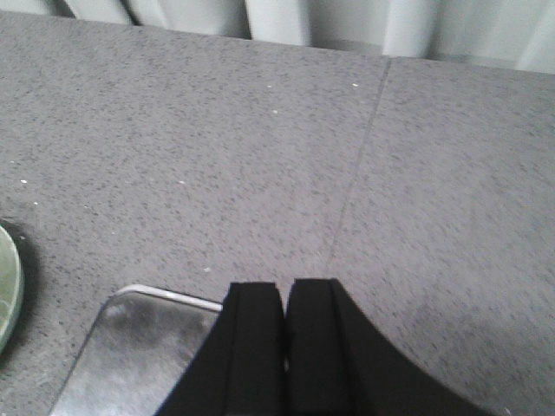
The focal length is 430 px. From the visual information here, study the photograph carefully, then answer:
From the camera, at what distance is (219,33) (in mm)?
503

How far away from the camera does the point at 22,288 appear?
352mm

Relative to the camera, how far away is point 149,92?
0.464 meters

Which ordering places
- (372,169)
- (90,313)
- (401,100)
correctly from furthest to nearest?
(401,100), (372,169), (90,313)

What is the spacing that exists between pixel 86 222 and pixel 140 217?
51 mm

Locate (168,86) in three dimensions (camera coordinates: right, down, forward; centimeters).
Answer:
(-11.6, -12.2, 46.8)

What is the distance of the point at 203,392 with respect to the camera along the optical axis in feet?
0.230

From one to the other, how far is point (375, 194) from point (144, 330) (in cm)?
21.4

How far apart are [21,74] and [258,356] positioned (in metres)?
0.539

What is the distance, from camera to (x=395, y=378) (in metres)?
0.070

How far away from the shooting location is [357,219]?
0.362 m

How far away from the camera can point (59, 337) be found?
0.336 metres

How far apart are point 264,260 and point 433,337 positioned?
0.138 meters

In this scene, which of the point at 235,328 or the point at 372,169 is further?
the point at 372,169

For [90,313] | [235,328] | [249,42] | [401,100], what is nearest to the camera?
[235,328]

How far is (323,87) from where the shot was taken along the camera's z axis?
0.442 metres

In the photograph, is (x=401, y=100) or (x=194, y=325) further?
(x=401, y=100)

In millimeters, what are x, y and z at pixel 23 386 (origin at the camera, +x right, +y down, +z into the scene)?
(-187, 140, 320)

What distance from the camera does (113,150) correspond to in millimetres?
428

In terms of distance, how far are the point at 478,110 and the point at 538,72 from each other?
77 mm

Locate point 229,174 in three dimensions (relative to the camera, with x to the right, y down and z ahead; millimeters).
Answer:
(-43, -22, 401)

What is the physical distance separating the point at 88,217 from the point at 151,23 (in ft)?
0.865

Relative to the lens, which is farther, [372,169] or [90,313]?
[372,169]
